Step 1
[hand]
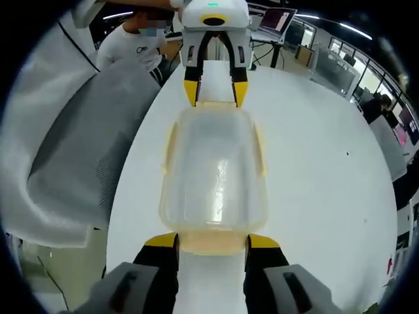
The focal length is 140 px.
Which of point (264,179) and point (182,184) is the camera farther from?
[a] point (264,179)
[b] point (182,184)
a
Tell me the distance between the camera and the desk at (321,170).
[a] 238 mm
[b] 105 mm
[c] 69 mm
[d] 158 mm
a
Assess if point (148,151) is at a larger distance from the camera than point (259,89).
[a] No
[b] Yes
a
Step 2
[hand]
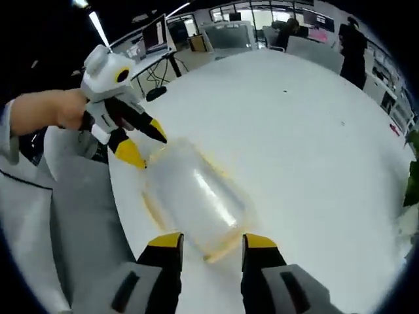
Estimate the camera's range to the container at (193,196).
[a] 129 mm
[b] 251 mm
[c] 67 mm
b
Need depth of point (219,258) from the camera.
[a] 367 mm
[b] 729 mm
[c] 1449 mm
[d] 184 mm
d
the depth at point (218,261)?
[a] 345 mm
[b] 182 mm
b
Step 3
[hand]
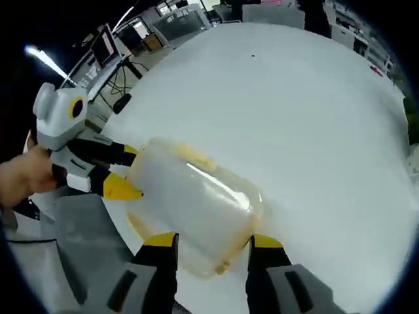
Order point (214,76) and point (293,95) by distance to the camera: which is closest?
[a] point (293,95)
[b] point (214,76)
a
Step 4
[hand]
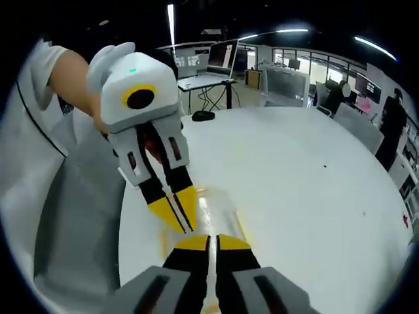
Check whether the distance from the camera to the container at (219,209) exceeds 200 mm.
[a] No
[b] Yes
b
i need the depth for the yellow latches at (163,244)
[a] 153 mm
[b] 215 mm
b
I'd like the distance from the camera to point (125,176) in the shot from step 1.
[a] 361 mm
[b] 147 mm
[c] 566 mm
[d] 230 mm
d
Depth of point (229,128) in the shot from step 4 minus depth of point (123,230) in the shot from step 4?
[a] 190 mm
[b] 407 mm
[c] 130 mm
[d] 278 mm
d
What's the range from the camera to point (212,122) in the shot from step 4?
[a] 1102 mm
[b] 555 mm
b
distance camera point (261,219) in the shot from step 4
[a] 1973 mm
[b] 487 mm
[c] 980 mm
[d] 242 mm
d
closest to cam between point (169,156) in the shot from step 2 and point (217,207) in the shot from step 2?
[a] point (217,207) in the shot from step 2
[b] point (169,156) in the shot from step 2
a
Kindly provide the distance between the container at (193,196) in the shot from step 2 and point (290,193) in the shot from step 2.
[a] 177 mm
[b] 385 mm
a
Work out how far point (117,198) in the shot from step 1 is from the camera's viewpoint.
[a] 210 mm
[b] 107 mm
a
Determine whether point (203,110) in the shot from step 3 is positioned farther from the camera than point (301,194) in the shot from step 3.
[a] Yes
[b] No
a
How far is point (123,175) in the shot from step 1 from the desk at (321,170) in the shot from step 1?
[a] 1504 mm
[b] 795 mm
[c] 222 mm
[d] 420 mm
d
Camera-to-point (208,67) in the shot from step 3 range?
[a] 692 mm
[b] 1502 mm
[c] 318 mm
c
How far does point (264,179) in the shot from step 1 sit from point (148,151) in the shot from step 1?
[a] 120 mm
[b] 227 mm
b
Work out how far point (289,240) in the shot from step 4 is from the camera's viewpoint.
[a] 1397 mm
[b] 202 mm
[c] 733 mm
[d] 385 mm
b
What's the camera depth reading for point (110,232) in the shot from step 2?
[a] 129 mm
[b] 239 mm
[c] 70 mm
b
